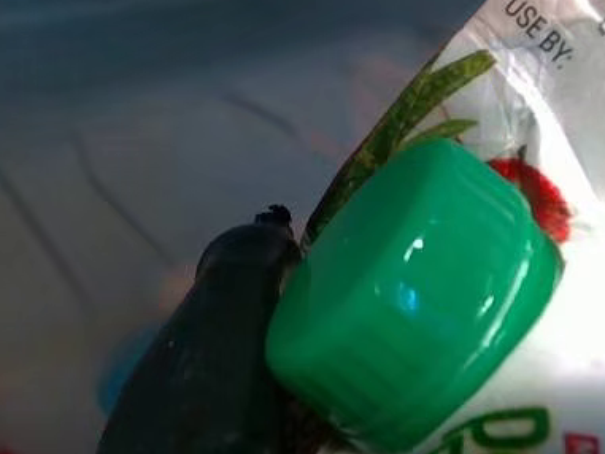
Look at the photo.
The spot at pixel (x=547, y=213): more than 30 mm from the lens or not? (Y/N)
Y.
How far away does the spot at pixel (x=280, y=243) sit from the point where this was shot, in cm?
Roughly 7.4 cm.
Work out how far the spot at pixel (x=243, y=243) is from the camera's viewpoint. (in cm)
Roughly 7.5 cm.
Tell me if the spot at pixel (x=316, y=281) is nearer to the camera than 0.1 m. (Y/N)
Y.
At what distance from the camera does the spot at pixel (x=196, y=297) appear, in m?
Roughly 0.070 m.
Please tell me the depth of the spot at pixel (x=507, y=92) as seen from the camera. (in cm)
Roughly 6.3 cm.
